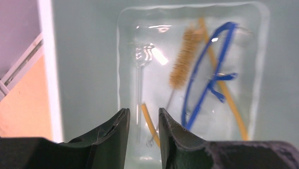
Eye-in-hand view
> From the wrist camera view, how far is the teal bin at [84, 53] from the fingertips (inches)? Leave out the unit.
3.2
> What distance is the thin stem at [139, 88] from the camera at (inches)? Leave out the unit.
9.8
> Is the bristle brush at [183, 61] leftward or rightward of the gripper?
right
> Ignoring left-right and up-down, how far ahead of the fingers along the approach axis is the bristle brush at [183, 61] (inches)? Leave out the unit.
3.9
